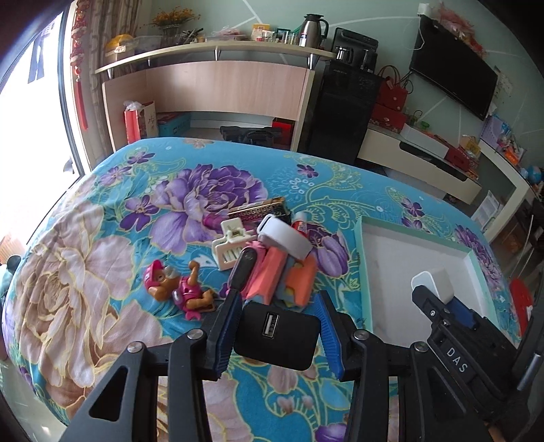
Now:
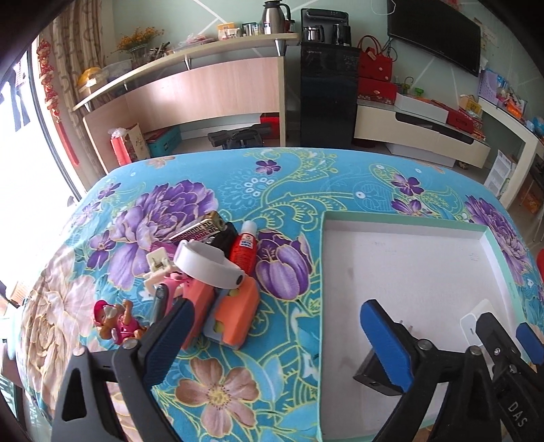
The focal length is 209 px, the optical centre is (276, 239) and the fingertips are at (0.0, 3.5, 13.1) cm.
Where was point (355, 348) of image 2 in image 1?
[383, 316]
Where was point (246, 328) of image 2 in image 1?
[309, 294]
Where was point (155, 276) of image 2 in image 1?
[231, 243]
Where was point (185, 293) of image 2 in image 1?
[266, 260]
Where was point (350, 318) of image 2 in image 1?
[378, 295]
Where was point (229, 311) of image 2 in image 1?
[298, 279]
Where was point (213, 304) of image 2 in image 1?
[282, 272]
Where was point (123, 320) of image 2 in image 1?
[188, 281]
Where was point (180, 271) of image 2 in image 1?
[264, 240]
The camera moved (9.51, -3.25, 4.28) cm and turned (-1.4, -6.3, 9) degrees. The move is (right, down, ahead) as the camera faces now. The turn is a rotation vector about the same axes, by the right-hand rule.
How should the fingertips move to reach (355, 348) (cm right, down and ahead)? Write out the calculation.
Match in image 1: (383, 316)
Lens distortion: too large to triangulate
Depth ≈ 16.0 cm
Right of the camera ≈ 7.1 cm
Down from the camera ≈ 9.7 cm
From the fingertips = (right, down, depth) - fingertips = (7.1, 9.7, 16.0) - (0.0, 3.5, 13.1) = (7.1, 6.2, 2.9) cm
Between the fingers? no
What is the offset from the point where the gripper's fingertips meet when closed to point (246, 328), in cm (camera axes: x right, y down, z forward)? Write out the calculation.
Match in image 1: (309, 294)
Lens distortion: small
With the camera's turn undone = (309, 294) rotated by (1.4, 6.3, -9) degrees = (341, 282)
Disparity in x = 341 - 246 = 95 px
Pixels from centre = 341 - 276 = 65 px
Depth = (focal length × move right - pixels from centre × move ahead) / disparity = (209 × 9.51 - 65 × 4.28) / 95 = (1987.59 - 278.2) / 95 = 1709.39 / 95 = 18.0 cm
Right of the camera ≈ -2.7 cm
Down from the camera ≈ 8.2 cm
From the fingertips = (right, down, depth) - fingertips = (-2.7, 8.2, 18.0) - (0.0, 3.5, 13.1) = (-2.7, 4.7, 4.9) cm
Between the fingers? no
